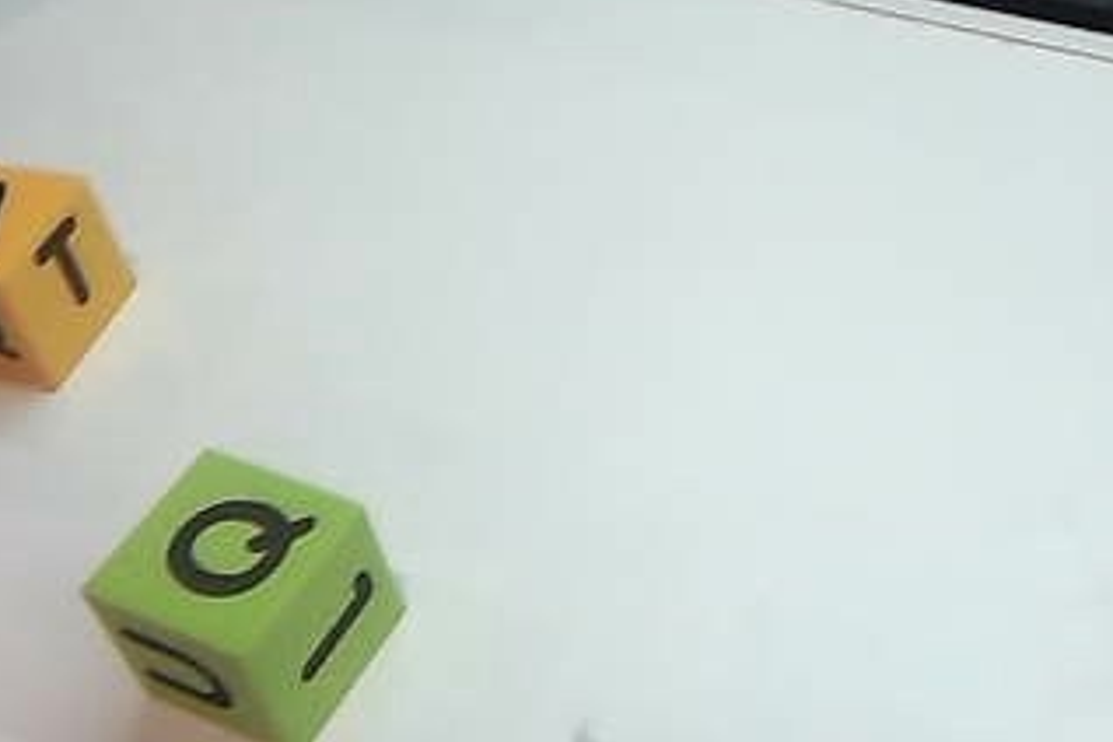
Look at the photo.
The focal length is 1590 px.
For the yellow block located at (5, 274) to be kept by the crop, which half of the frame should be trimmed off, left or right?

right

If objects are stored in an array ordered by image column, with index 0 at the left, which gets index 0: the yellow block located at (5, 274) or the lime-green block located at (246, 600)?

the yellow block

